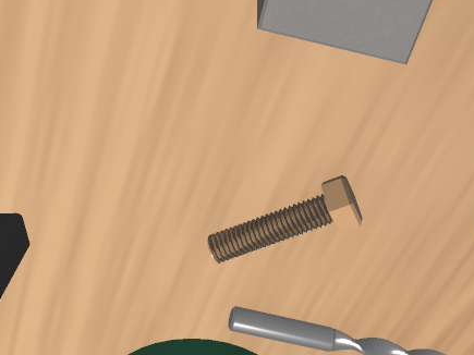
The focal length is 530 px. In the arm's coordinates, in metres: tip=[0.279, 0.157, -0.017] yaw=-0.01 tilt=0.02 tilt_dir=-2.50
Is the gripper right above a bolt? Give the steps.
Bolt: at (290, 222)
Going straight down, the gripper lands at: (256, 126)
Gap right in the picture ≈ 0.008 m
Gap up in the picture ≈ -0.022 m
Picture right, in the arm's axes = (cos(yaw), sin(yaw)) = (cos(-0.01), sin(-0.01)) = (1.000, -0.010)
Picture up, in the arm's axes = (-sin(yaw), cos(yaw)) = (0.010, 1.000)
Move = gap right * picture right + gap up * picture up = 0.008 * (1.000, -0.010) + (-0.022) * (0.010, 1.000) = (0.008, -0.022) m
Target = tip + move = (0.279, 0.157) + (0.008, -0.022) = (0.287, 0.135) m
Distance to move = sqrt(0.008^2 + (-0.022)^2) = 0.023 m
Lined up (within 0.02 m)? 0.023 >= 0.02, so no
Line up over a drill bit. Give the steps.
Drill bit: at (331, 339)
Going straight down, the gripper lands at: (256, 126)
Gap right in the picture ≈ 0.022 m
Gap up in the picture ≈ -0.069 m
Picture right, in the arm's axes = (cos(yaw), sin(yaw)) = (cos(-0.01), sin(-0.01)) = (1.000, -0.010)
Picture up, in the arm's axes = (-sin(yaw), cos(yaw)) = (0.010, 1.000)
Move = gap right * picture right + gap up * picture up = 0.022 * (1.000, -0.010) + (-0.069) * (0.010, 1.000) = (0.021, -0.069) m
Target = tip + move = (0.279, 0.157) + (0.021, -0.069) = (0.300, 0.088) m
Distance to move = sqrt(0.021^2 + (-0.069)^2) = 0.072 m
Already lined up (within 0.02 m)? 0.072 >= 0.02, so no
